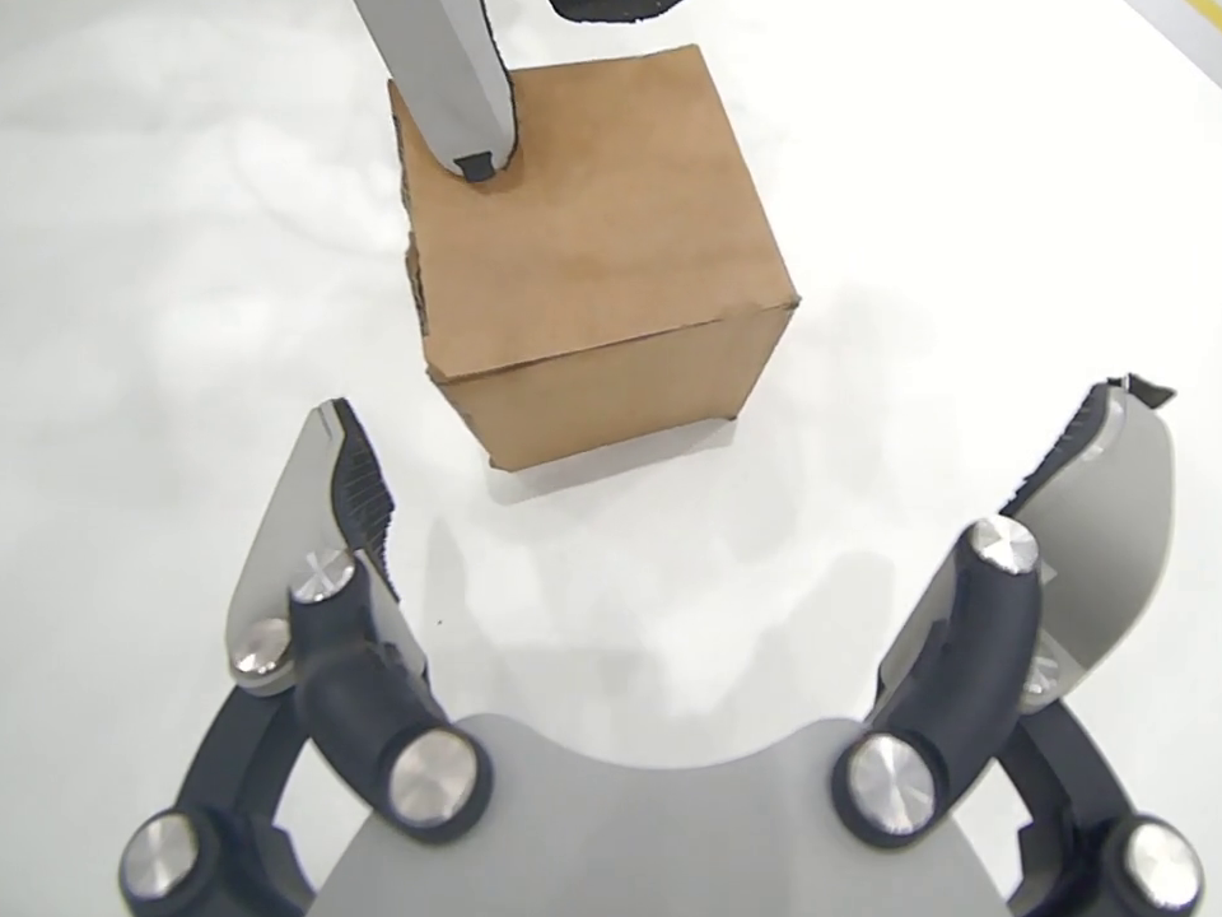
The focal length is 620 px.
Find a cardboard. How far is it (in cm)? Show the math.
Pixel: (610, 291)
Opposite edges: (411, 287), (765, 215)
Size in the image = sqrt((765 - 411)^2 + (287 - 215)^2) = 361 px
Physical size: about 8.1 cm
Distance = focal length * physical size / size in the image = 620 * 8.1 / 361 = 13.9 cm
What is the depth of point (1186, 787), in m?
0.173
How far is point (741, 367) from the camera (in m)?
0.167
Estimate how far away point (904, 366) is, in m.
0.221
